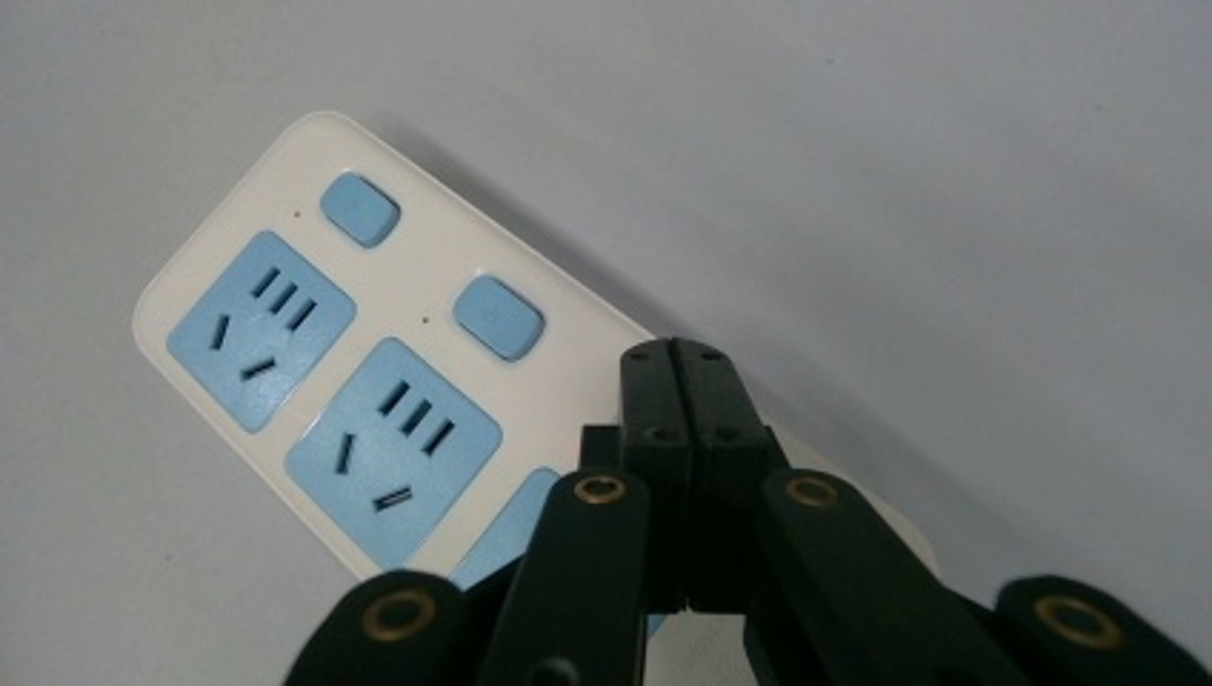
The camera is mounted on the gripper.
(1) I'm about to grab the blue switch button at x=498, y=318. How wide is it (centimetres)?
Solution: roughly 1.1 cm
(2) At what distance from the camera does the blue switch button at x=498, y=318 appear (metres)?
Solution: roughly 0.122 m
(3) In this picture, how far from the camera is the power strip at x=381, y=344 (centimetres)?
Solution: roughly 12.6 cm
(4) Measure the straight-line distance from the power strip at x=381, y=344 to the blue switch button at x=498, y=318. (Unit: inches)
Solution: roughly 1.0 in
